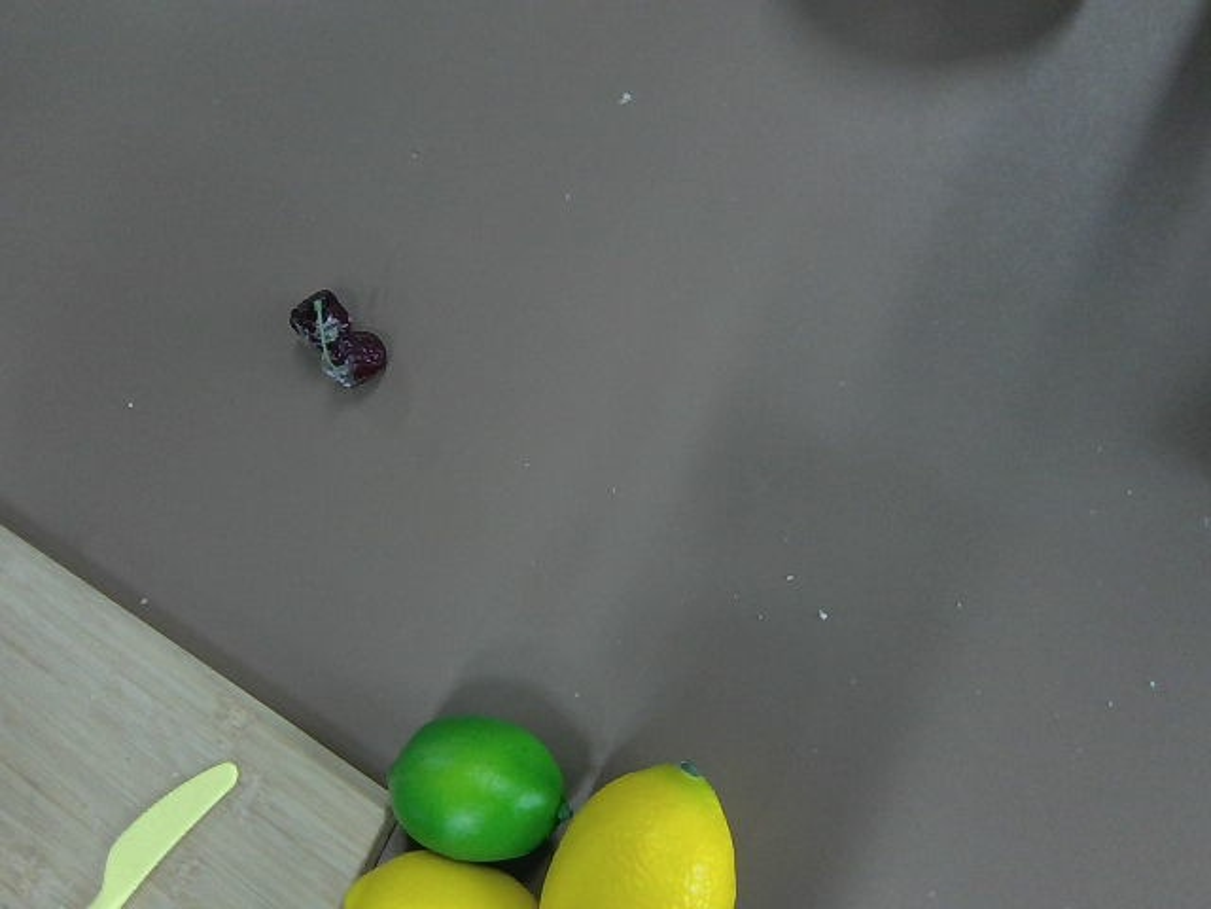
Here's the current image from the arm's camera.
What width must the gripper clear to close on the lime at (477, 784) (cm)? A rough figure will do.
7 cm.
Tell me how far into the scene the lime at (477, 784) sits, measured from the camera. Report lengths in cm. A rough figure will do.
33 cm.
